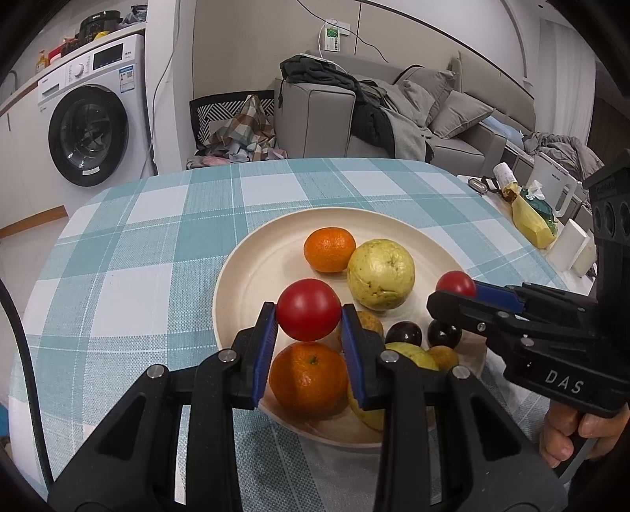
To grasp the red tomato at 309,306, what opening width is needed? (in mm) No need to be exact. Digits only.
30
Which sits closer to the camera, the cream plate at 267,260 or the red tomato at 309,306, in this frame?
red tomato
